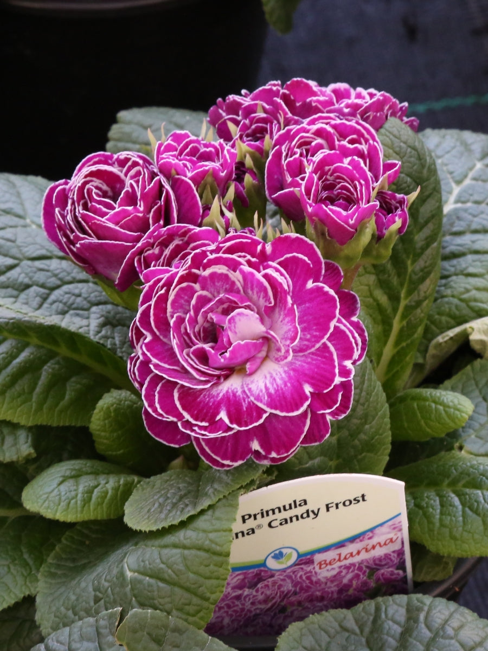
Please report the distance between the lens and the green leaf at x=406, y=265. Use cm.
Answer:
30.2 cm.
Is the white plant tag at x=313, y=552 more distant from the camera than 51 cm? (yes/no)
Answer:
No.
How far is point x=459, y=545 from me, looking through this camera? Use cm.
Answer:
26.9 cm.
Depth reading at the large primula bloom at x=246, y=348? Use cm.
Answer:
22.8 cm.
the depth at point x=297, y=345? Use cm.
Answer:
23.3 cm.
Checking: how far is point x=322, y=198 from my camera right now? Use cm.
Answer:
25.1 cm.
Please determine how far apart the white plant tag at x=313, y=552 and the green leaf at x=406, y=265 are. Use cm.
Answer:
7.9 cm.
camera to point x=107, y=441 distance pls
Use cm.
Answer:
27.9 cm.
